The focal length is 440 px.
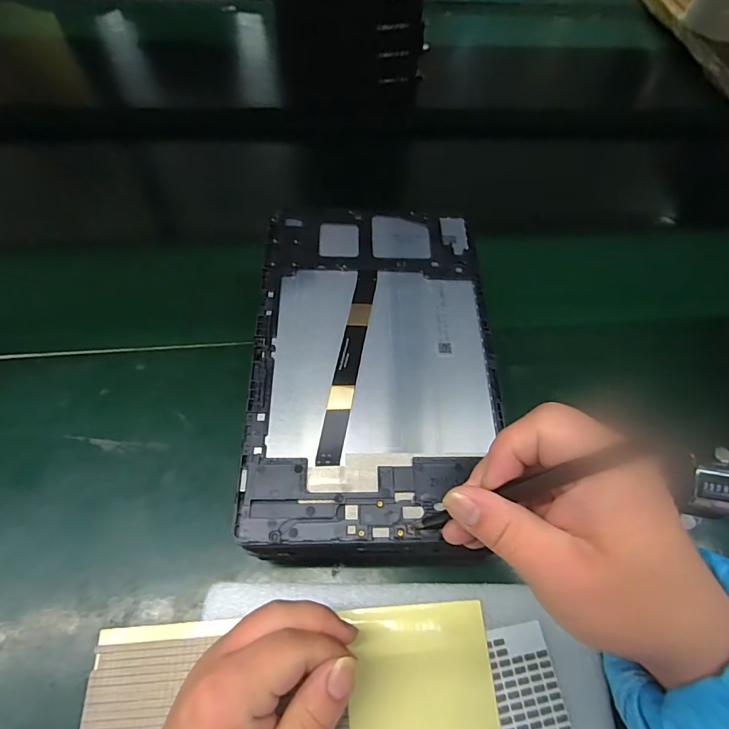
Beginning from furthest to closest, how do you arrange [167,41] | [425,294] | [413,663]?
[167,41] > [425,294] > [413,663]

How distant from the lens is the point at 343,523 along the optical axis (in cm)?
22.0

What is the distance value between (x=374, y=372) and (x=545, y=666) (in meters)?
0.21

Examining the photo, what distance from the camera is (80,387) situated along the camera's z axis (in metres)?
0.34

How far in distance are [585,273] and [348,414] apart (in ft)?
1.21

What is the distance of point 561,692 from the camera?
0.24 m

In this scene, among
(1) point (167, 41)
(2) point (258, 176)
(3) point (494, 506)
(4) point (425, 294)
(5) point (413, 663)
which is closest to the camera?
(3) point (494, 506)

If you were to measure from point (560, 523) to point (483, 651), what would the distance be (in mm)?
133

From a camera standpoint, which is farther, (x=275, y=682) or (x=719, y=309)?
(x=719, y=309)

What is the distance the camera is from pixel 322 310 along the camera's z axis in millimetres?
293

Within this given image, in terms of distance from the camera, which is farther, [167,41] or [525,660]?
[167,41]

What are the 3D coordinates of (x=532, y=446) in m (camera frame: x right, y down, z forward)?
(0.068, 0.033, 0.171)

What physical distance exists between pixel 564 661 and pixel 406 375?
20.0 centimetres

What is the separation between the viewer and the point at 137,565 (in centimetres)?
27.8

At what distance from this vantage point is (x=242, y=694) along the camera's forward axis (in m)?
0.17

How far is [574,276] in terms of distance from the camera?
48.9cm

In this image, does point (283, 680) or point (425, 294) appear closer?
point (283, 680)

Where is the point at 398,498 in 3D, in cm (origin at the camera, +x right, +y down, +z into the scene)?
(1.9, 7.3, 22.8)

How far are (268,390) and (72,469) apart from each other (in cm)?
16.8

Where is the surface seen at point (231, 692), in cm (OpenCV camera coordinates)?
(-5.5, 13.7, 17.2)

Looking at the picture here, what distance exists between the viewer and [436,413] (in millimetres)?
257

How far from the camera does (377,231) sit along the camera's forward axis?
0.33 meters

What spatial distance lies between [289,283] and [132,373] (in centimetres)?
15.6
